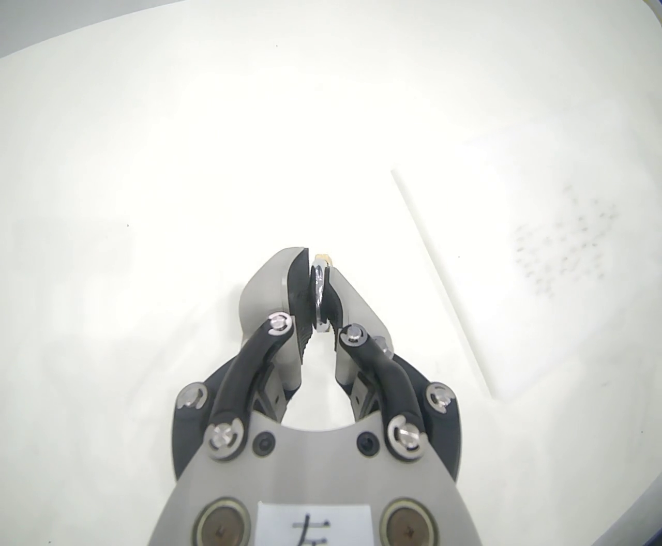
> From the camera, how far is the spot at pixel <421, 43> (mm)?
203 mm.
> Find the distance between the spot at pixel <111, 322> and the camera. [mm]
151 mm.
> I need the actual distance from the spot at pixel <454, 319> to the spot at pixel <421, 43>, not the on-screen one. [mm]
236 mm.
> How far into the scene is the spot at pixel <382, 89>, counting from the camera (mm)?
192 mm.
